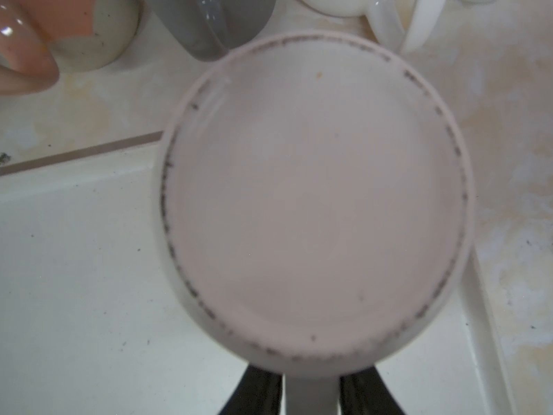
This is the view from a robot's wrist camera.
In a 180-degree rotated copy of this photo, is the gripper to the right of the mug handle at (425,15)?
Yes.

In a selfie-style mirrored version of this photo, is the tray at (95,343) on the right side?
Yes.

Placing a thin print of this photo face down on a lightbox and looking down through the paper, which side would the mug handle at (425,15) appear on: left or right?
Left.

